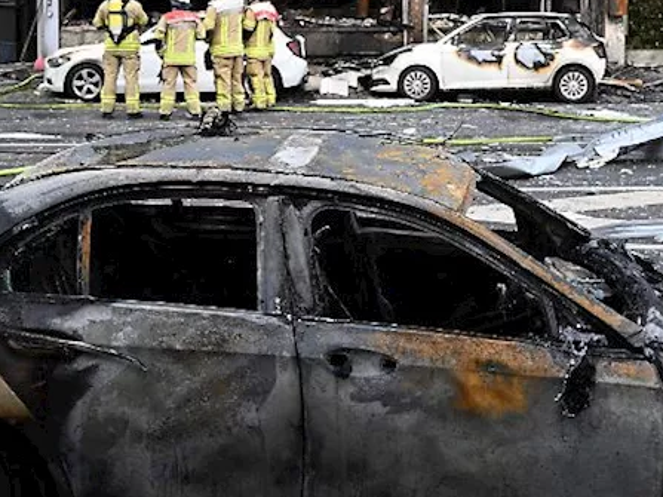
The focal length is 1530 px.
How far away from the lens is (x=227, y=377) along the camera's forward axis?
15.8 feet

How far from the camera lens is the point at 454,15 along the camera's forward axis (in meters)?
31.2

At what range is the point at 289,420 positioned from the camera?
479 centimetres

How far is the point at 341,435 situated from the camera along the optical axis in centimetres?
478

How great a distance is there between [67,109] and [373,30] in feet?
33.6

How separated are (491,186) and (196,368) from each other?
1538 millimetres

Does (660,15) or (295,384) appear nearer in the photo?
(295,384)

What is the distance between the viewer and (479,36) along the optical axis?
23244 mm

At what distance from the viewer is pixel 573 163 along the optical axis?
548 inches

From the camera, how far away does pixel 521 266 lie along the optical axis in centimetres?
491

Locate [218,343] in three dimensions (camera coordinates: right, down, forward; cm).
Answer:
(-35, 30, 482)

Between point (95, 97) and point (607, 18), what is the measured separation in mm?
11766

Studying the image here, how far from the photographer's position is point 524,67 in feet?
75.5

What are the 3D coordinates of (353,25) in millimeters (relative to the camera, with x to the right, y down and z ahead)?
(439, -4387, 29962)

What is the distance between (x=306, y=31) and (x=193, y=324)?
2523 centimetres

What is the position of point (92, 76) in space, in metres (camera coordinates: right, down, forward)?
(-3.53, -2.55, 22.53)

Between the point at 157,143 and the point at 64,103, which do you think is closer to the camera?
the point at 157,143

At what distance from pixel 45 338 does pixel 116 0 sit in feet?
49.3

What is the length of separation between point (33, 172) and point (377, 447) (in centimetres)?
162

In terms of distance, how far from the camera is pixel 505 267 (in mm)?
4928

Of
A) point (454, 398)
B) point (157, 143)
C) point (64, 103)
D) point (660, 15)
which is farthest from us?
point (660, 15)

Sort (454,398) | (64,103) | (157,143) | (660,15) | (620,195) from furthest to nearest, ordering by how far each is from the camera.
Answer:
(660,15), (64,103), (620,195), (157,143), (454,398)
